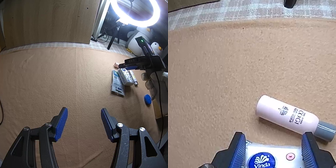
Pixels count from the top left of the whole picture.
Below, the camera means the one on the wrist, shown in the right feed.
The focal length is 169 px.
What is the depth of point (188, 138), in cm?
16.6
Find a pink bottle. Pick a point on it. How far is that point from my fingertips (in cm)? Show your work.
Where the fingertips would meet: at (273, 137), depth ≈ 12.9 cm
Pink bottle: at (288, 117), depth ≈ 13.8 cm
Ahead = object depth - fingertip depth = 13.8 - 12.9 = 0.9 cm
Right of the fingertips ≈ 1.2 cm
Down from the fingertips ≈ -1.5 cm
Straight-line distance = √(ahead² + right² + down²) = √(0.9² + 1.2² + (-1.5)²) = 2.1 cm
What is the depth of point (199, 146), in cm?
16.0
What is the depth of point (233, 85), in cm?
17.6
